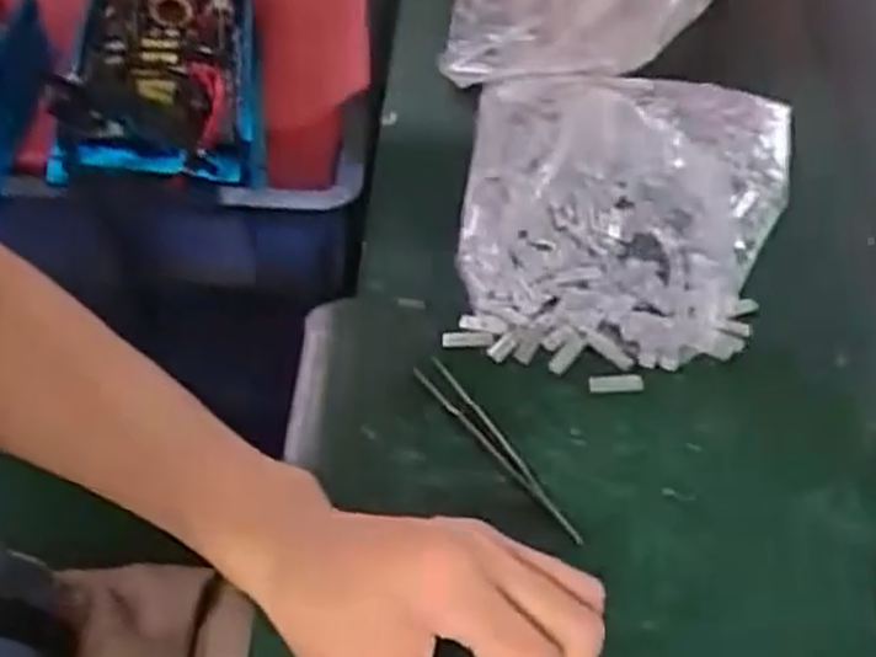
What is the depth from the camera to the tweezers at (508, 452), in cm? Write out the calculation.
Edge pixels: (415, 366), (583, 543)
True size across the line of sight ≈ 11.6 cm
Size in pixels = sqrt((583 - 415)^2 + (543 - 366)^2) = 244 px
Focal length ≈ 930 px
Depth = focal length * true size / size in pixels = 930 * 11.6 / 244 = 44.2 cm
